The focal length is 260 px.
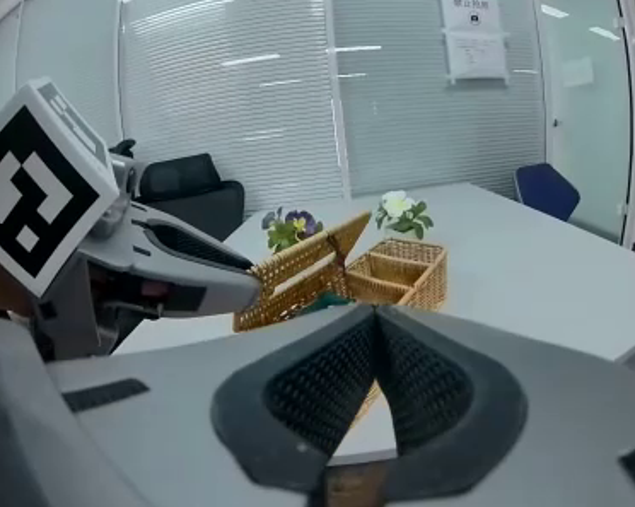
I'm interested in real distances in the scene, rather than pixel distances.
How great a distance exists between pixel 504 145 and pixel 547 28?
805 millimetres

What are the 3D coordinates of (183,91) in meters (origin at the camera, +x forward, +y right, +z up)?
(0.997, -0.651, 0.685)

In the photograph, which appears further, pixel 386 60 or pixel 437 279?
pixel 386 60

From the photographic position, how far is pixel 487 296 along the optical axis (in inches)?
14.88

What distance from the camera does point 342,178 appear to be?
1099 millimetres

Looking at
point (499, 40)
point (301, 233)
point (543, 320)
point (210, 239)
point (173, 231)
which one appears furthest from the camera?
point (499, 40)

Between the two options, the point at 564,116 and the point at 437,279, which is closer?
the point at 437,279

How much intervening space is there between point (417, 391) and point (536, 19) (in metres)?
1.676

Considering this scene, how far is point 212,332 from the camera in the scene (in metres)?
0.454

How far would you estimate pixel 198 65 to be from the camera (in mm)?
943

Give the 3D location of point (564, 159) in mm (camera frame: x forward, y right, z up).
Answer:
(1010, 1435, 468)

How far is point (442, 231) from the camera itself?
0.640 metres

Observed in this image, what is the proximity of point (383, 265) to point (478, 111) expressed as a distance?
3.391 ft

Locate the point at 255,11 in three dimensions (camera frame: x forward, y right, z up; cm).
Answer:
(81.7, -33.7, 100.9)

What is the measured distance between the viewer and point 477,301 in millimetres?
375

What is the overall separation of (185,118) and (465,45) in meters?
1.350

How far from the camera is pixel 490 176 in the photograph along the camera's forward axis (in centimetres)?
103.4

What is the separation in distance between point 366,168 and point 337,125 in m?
0.229

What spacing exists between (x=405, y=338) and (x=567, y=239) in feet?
2.056

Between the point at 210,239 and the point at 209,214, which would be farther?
the point at 209,214

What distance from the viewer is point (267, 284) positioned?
21.7 centimetres

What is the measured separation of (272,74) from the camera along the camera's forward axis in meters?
0.935

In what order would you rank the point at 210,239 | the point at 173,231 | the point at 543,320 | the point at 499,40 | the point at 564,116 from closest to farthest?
the point at 173,231, the point at 210,239, the point at 543,320, the point at 499,40, the point at 564,116
